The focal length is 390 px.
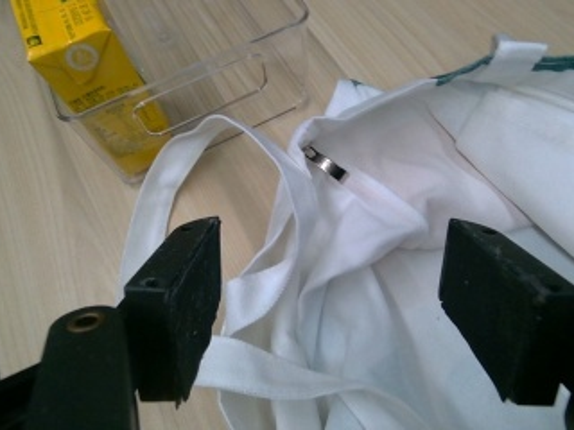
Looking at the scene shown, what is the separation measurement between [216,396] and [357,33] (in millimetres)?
293

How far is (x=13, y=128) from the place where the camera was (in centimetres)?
31.2

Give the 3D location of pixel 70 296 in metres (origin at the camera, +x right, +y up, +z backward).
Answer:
(-0.137, -0.052, -0.249)

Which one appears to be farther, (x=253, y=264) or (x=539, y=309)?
(x=253, y=264)

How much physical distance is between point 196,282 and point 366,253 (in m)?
0.139

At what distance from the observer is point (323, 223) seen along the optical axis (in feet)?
0.770

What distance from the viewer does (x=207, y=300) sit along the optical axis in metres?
0.087

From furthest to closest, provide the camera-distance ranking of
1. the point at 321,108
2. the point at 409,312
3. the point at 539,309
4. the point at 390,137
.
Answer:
the point at 321,108
the point at 390,137
the point at 409,312
the point at 539,309

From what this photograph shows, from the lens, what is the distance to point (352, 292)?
0.221 m

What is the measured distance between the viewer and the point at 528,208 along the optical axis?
0.229 meters

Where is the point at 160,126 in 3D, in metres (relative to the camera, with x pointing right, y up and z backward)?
(-0.081, 0.057, -0.251)

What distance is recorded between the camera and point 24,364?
0.772 ft

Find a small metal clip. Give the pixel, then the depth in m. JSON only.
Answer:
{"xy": [327, 162], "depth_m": 0.242}

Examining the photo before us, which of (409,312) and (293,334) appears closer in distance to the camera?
(293,334)

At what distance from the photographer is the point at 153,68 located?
327 mm

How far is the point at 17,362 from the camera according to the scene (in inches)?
9.30

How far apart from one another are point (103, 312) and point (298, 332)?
15.0 cm

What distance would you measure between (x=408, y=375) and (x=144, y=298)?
0.618 feet
